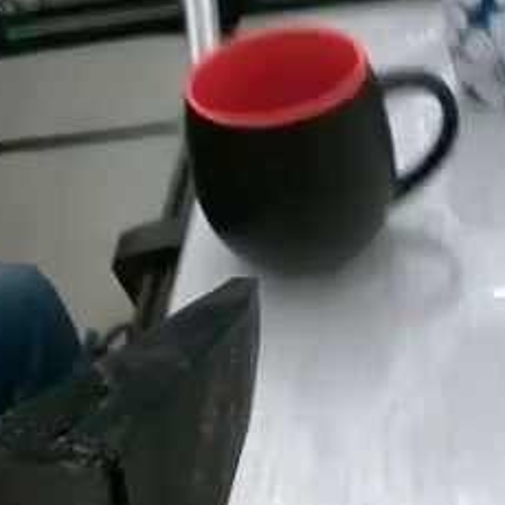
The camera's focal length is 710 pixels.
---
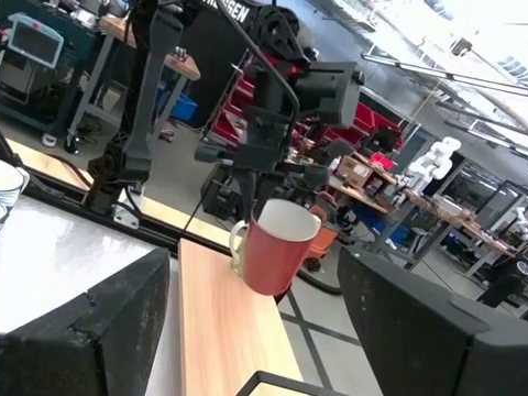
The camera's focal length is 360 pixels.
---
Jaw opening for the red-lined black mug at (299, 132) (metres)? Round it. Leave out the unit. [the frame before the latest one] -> 0.11
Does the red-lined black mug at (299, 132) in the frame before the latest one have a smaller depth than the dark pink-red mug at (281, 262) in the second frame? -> yes
